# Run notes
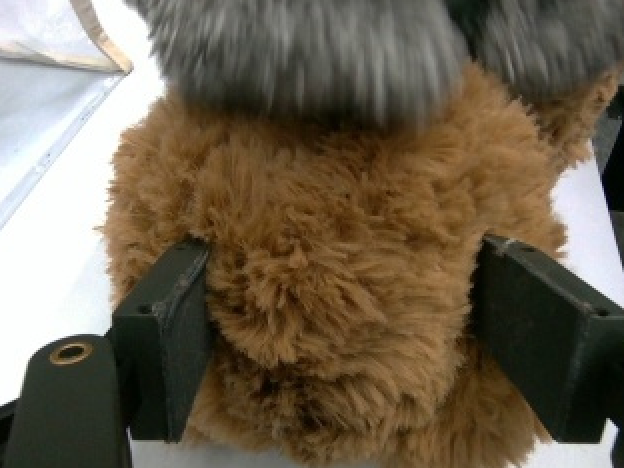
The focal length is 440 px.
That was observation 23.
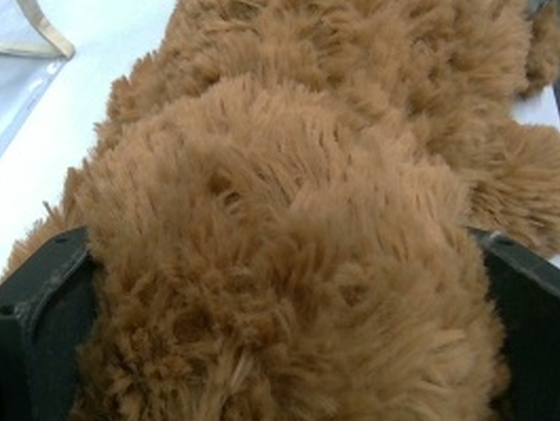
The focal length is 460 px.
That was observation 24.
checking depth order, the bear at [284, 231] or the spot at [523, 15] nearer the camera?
Should be the bear at [284, 231].
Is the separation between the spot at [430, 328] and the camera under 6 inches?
yes
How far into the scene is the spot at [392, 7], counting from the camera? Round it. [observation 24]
Close to 6 inches.
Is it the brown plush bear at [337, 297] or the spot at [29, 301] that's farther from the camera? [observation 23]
Probably the spot at [29, 301].
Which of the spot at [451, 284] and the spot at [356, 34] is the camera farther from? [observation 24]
The spot at [356, 34] is further away.
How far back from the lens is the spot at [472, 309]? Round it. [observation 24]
3 inches or so.
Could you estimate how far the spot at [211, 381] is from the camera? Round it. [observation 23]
Estimated at 4 inches.
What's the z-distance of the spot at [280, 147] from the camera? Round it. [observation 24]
3 inches from the camera.
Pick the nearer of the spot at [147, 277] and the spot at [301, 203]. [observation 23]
Pretty sure it's the spot at [147, 277].
